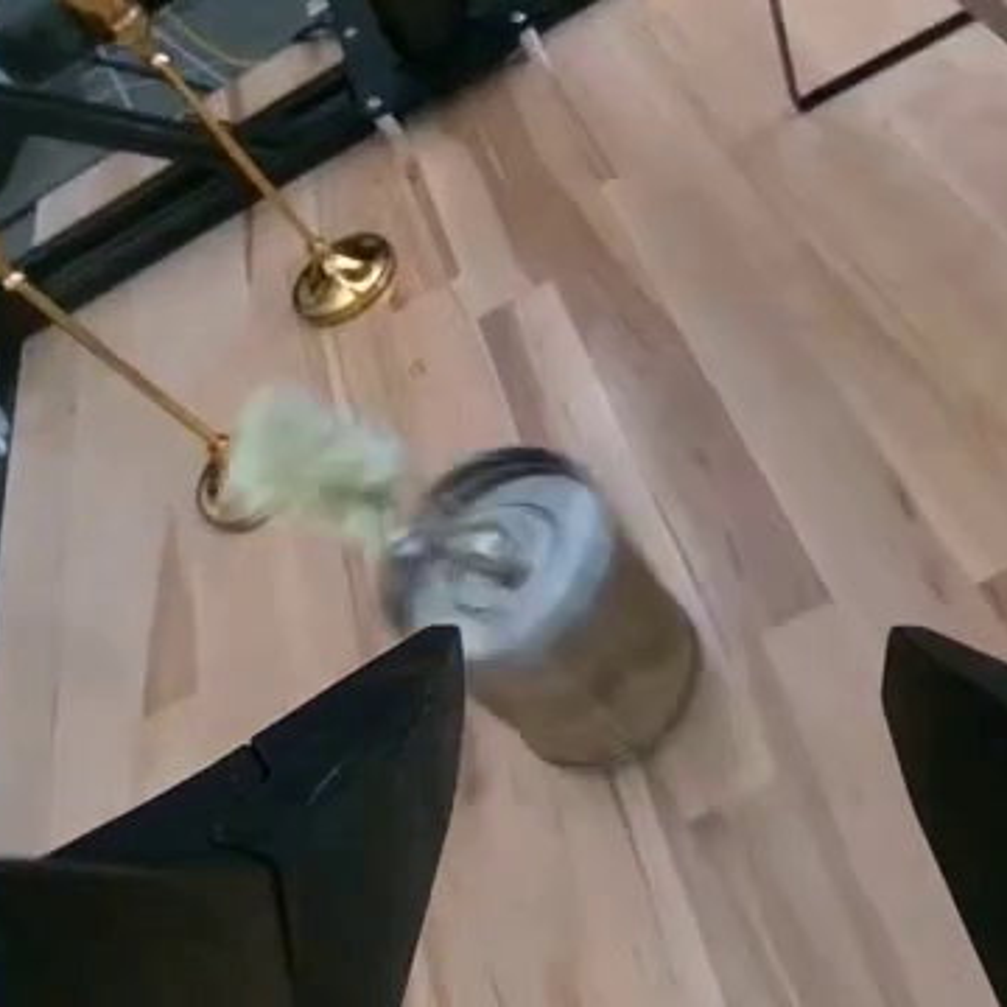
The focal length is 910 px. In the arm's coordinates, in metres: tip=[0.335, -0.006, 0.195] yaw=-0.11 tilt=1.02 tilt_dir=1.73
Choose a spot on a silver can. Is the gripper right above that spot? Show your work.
Silver can: at (530, 630)
Going straight down, the gripper lands at: (916, 931)
Gap right in the picture ~ -0.082 m
Gap up in the picture ~ 0.069 m
Picture right, in the arm's axes = (cos(yaw), sin(yaw)) = (cos(-0.11), sin(-0.11)) = (0.994, -0.110)
Picture up, in the arm's axes = (-sin(yaw), cos(yaw)) = (0.110, 0.994)
Move = gap right * picture right + gap up * picture up = -0.082 * (0.994, -0.110) + 0.069 * (0.110, 0.994) = (-0.074, 0.078) m
Target = tip + move = (0.335, -0.006) + (-0.074, 0.078) = (0.261, 0.072) m
Length of the move = sqrt((-0.074)**2 + 0.078**2) = 0.108 m
Lined up (within 0.02 m)? 0.108 >= 0.02, so no
